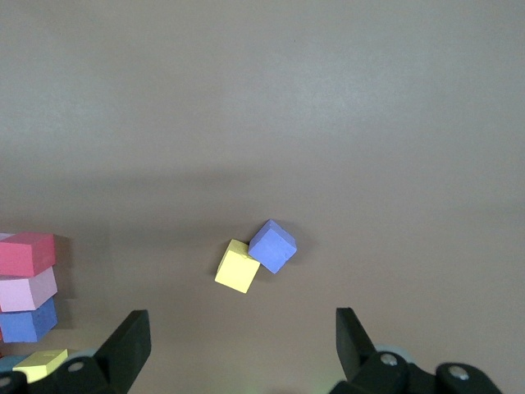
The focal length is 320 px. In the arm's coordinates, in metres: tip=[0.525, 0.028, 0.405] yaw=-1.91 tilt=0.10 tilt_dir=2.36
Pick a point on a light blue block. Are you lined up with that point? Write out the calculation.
Light blue block: at (272, 246)
Spot straight below the gripper: (265, 185)
Offset right in the image ~ 0.012 m
Offset up in the image ~ -0.093 m
Image right, in the arm's axes = (cos(yaw), sin(yaw)) = (cos(-1.91), sin(-1.91)) = (-0.333, -0.943)
Image up, in the arm's axes = (-sin(yaw), cos(yaw)) = (0.943, -0.333)
Move = offset right * image right + offset up * image up = 0.012 * (-0.333, -0.943) + (-0.093) * (0.943, -0.333) = (-0.092, 0.020) m
Target = tip + move = (0.525, 0.028) + (-0.092, 0.020) = (0.433, 0.048) m
Distance to move = sqrt((-0.092)**2 + 0.020**2) = 0.094 m
Lined up (within 0.02 m)? 0.094 >= 0.02, so no
